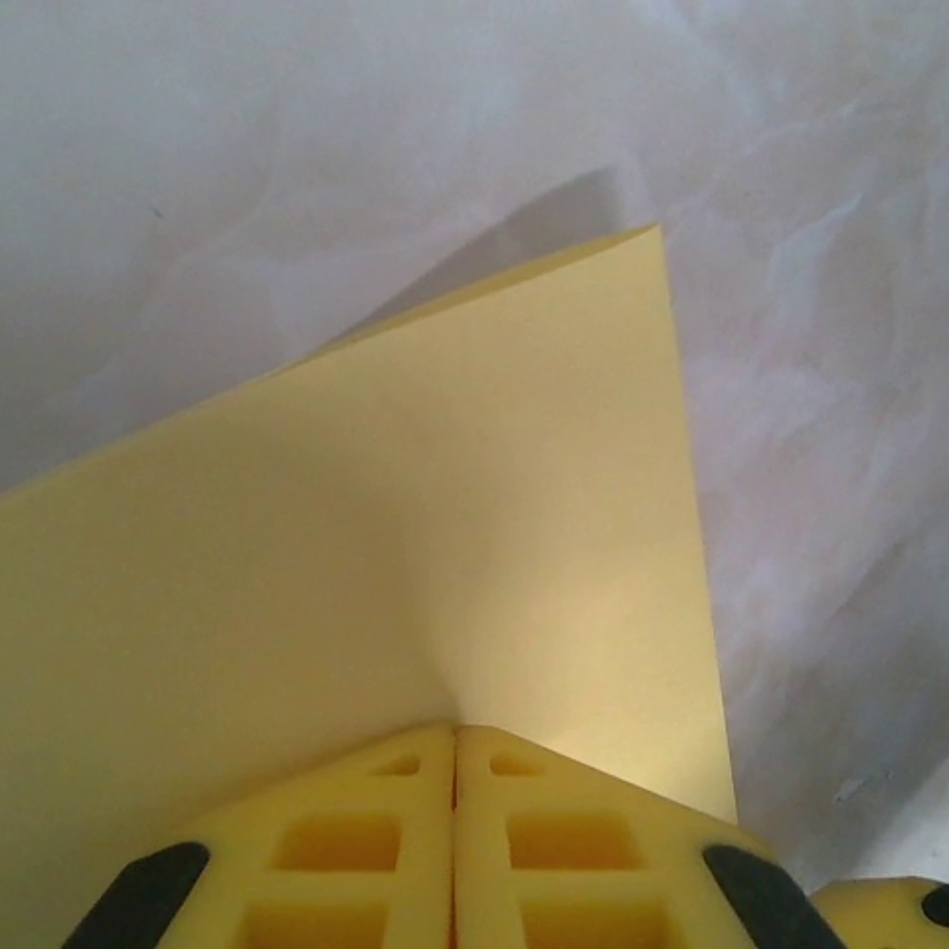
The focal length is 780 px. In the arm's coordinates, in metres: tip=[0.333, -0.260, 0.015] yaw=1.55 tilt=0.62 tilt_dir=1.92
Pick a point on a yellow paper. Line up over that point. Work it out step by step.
Yellow paper: pixel (431, 522)
Going straight down, the gripper lands at: (454, 764)
Error right in the picture ~ -0.005 m
Error up in the picture ~ 0.033 m
Picture right, in the arm's axes = (cos(yaw), sin(yaw)) = (cos(1.55), sin(1.55)) = (0.021, 1.000)
Picture up, in the arm's axes = (-sin(yaw), cos(yaw)) = (-1.000, 0.021)
Move = error right * picture right + error up * picture up = -0.005 * (0.021, 1.000) + 0.033 * (-1.000, 0.021) = (-0.033, -0.004) m
Goal = tip + move = (0.333, -0.260) + (-0.033, -0.004) = (0.300, -0.264) m
Length of the move = sqrt((-0.033)**2 + (-0.004)**2) = 0.033 m
Already lined up (within 0.02 m)? 0.033 >= 0.02, so no
